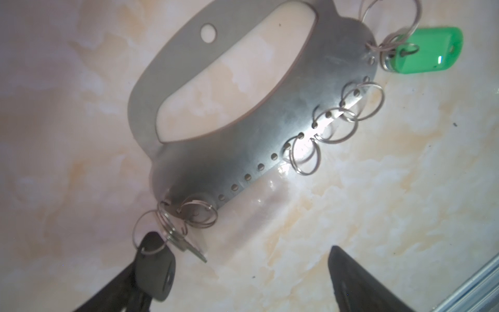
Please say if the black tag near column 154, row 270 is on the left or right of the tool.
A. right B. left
B
